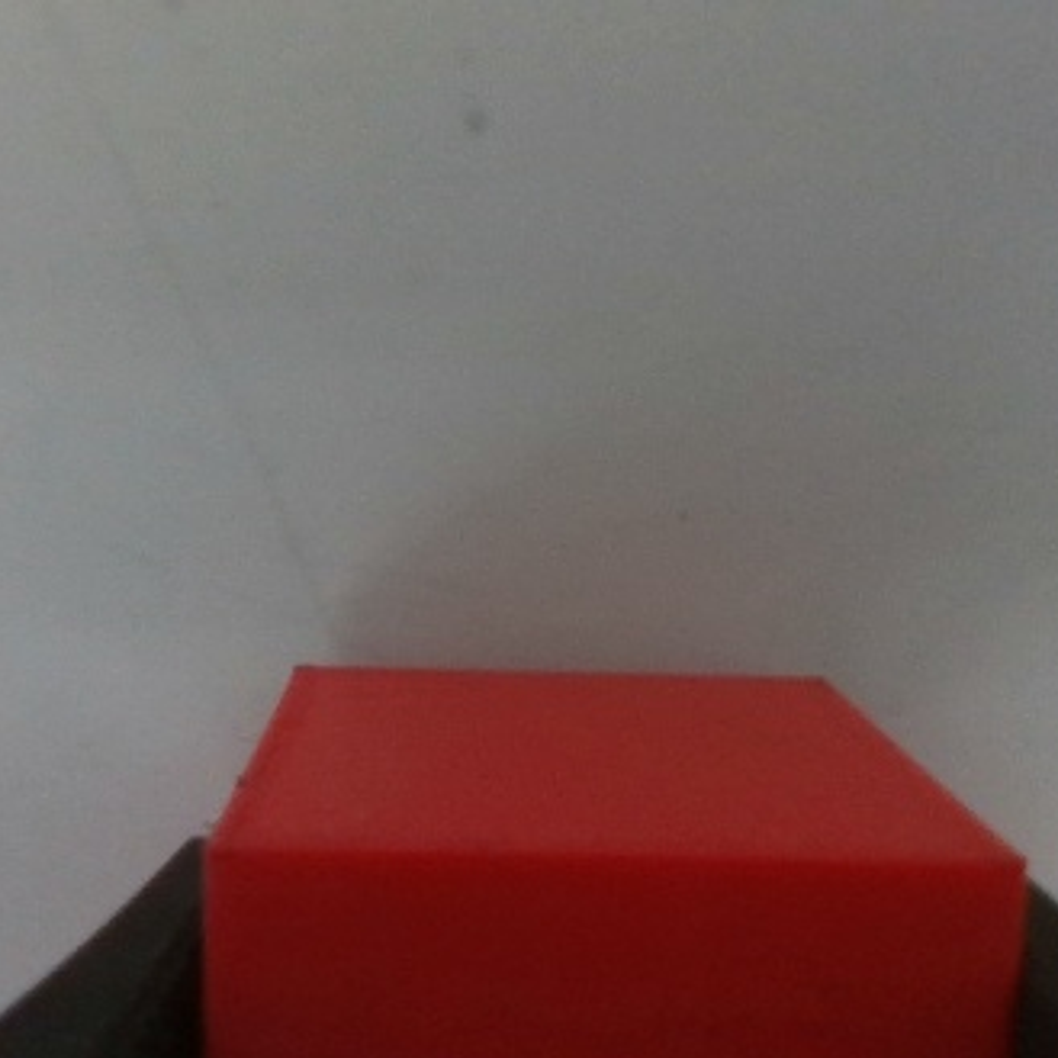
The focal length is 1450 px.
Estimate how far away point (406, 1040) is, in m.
0.098
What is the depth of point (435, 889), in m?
0.097
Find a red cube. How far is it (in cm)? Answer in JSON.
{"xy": [612, 914], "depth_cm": 9.7}
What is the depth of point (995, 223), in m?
0.143
